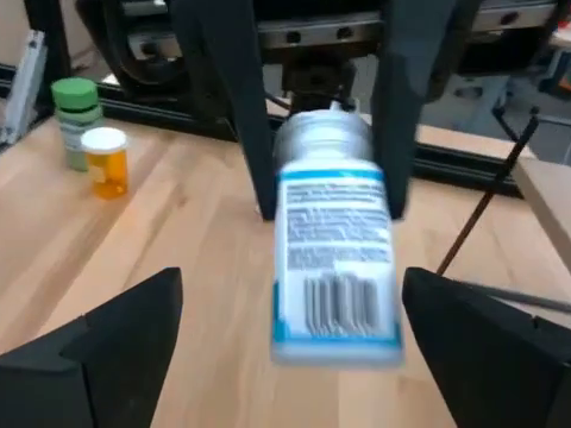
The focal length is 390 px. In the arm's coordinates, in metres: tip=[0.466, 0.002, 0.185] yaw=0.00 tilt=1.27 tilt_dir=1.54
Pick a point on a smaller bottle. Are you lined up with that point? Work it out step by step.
Smaller bottle: pixel (75, 89)
Going straight down, the gripper lands at: (292, 280)
Gap right in the picture ≈ -0.195 m
Gap up in the picture ≈ 0.327 m
Picture right, in the arm's axes = (cos(yaw), sin(yaw)) = (cos(0.00), sin(0.00)) = (1.000, 0.000)
Picture up, in the arm's axes = (-sin(yaw), cos(yaw)) = (0.000, 1.000)
Move = gap right · picture right + gap up · picture up = -0.195 · (1.000, 0.000) + 0.327 · (0.000, 1.000) = (-0.195, 0.327) m
Target = tip + move = (0.466, 0.002) + (-0.195, 0.327) = (0.271, 0.329) m
Length of the move = √((-0.195)² + 0.327²) = 0.381 m
Lined up (within 0.02 m)? 0.381 ≥ 0.02, so no
